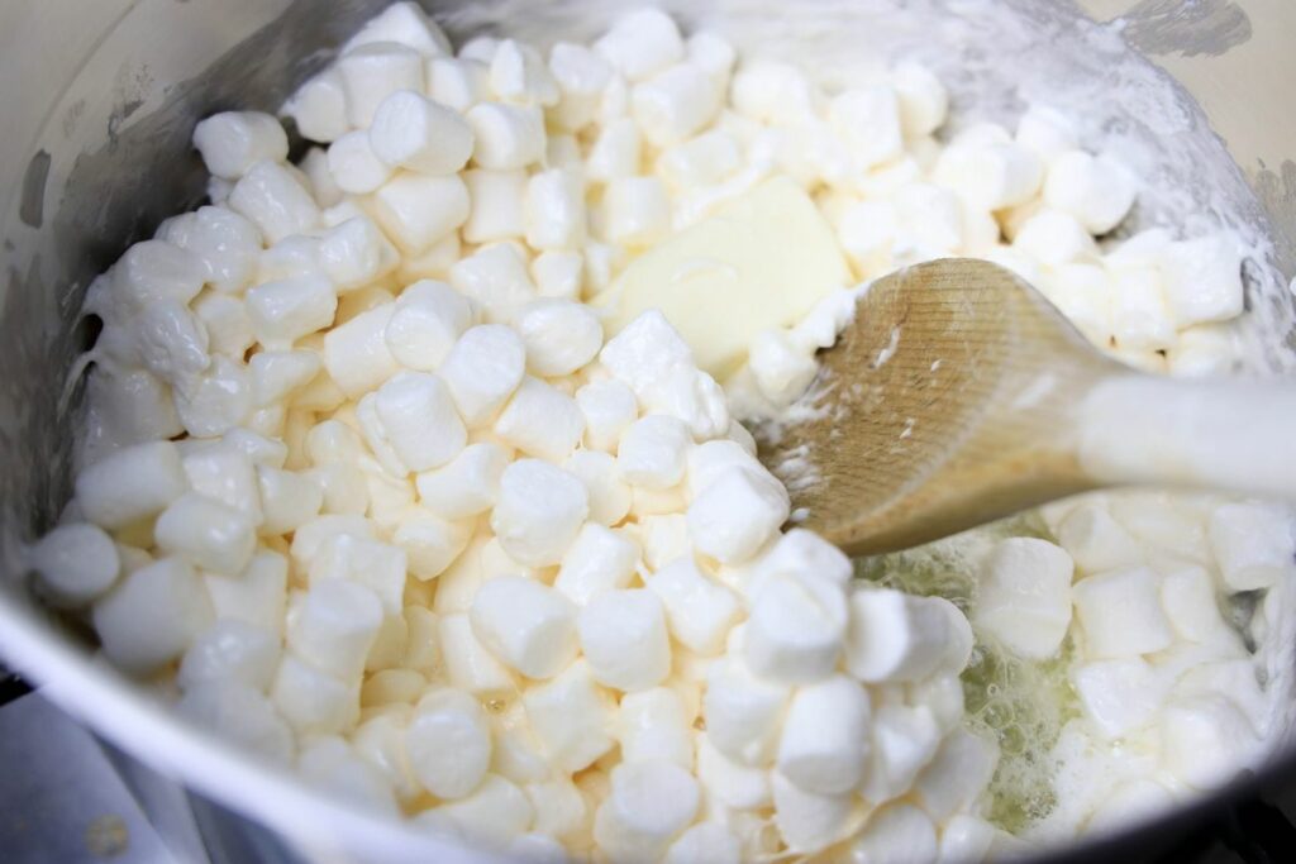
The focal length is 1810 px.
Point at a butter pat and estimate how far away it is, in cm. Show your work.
Pixel: (734, 275)
Endpoints: (606, 329), (832, 233)
Span in pixels = sqrt((832 - 606)^2 + (329 - 233)^2) = 246 px
Real span: about 3.6 cm
Depth = focal length * real span / span in pixels = 1810 * 3.6 / 246 = 26.5 cm
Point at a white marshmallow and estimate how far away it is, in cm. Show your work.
Pixel: (825, 736)
Endpoints: (814, 792), (839, 676)
Span in pixels = sqrt((839 - 814)^2 + (792 - 676)^2) = 119 px
Real span: about 1.4 cm
Depth = focal length * real span / span in pixels = 1810 * 1.4 / 119 = 21.3 cm
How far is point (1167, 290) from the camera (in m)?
0.267
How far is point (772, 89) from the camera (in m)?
0.290
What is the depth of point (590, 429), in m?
0.244
